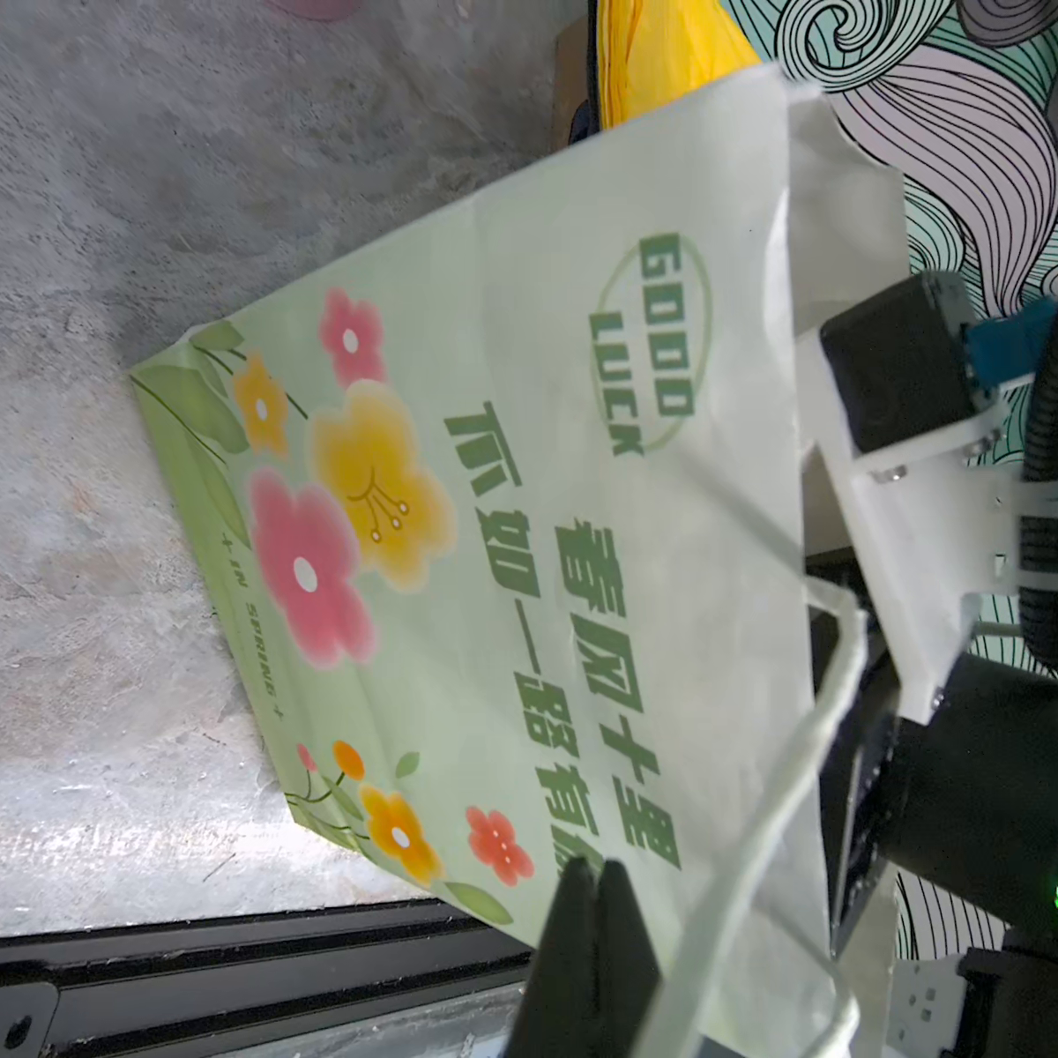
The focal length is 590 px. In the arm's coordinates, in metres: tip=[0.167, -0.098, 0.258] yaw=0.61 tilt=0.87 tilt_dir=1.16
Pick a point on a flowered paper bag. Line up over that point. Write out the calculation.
Flowered paper bag: at (478, 446)
Going straight down, the gripper lands at: (181, 642)
Error right in the picture: about 0.015 m
Error up in the picture: about 0.069 m
Picture right, in the arm's axes = (cos(yaw), sin(yaw)) = (cos(0.61), sin(0.61)) = (0.820, 0.573)
Picture up, in the arm's axes = (-sin(yaw), cos(yaw)) = (-0.573, 0.820)
Move = error right * picture right + error up * picture up = 0.015 * (0.820, 0.573) + 0.069 * (-0.573, 0.820) = (-0.027, 0.065) m
New position = tip + move = (0.167, -0.098) + (-0.027, 0.065) = (0.140, -0.033) m
Length of the move = sqrt((-0.027)^2 + 0.065^2) = 0.070 m
Already lined up (within 0.02 m)? 0.070 >= 0.02, so no
